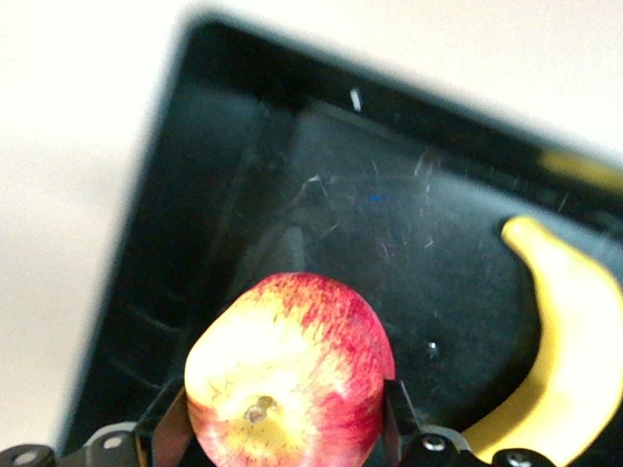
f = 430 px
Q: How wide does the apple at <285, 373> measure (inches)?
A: 2.9 inches
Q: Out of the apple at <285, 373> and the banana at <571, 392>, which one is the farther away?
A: the banana
